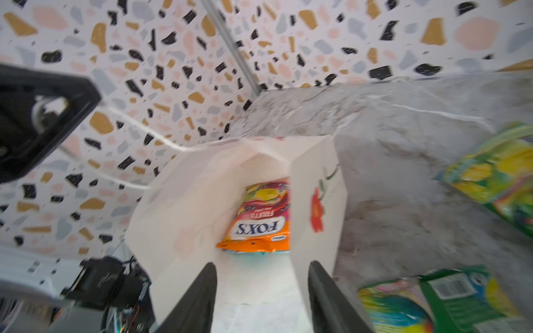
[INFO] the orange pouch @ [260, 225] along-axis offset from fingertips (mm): 168
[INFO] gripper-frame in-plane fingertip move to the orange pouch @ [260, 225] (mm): left: 1 / down: 130
